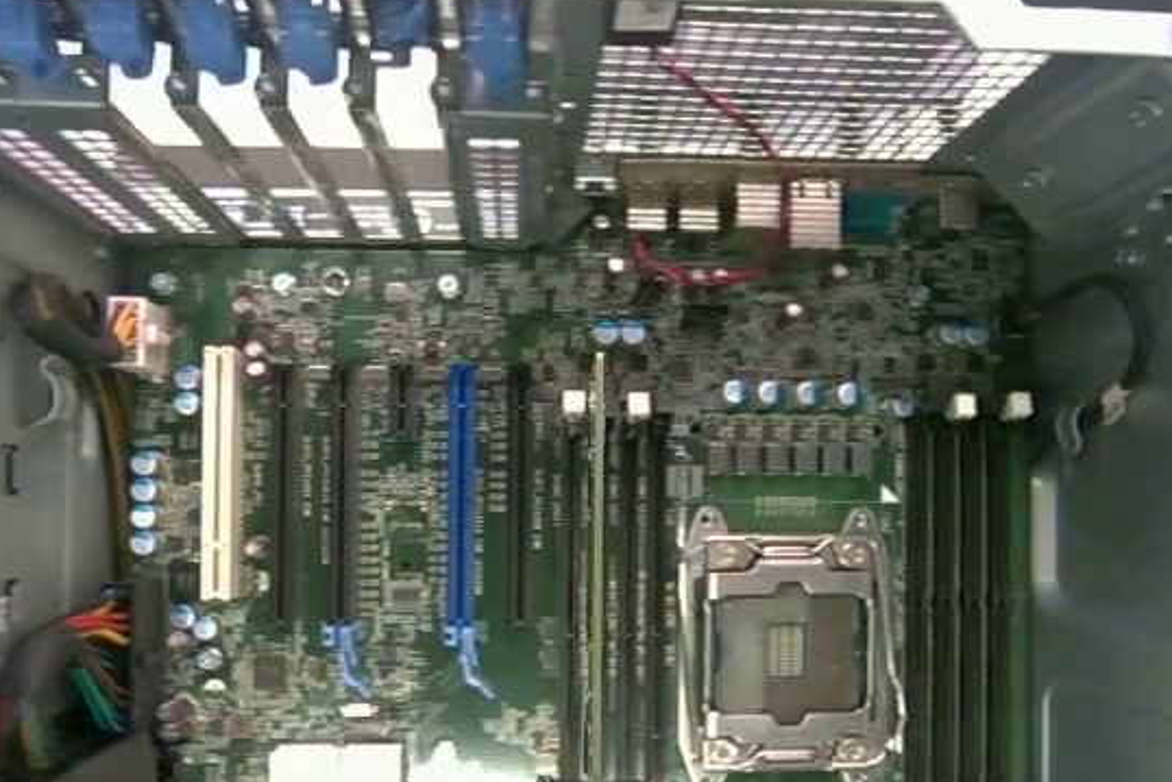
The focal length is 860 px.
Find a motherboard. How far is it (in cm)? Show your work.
Position in the image: (462, 634)
Edge pixels: (168, 583), (1024, 572)
Span in pixels = √((1024 − 168)² + (583 − 572)²) = 856 px
Physical span ≈ 30.8 cm
Distance = focal length × physical span / span in pixels = 860 × 30.8 / 856 = 30.9 cm
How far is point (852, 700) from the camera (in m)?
0.309
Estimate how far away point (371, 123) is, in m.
0.208
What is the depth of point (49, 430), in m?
0.263
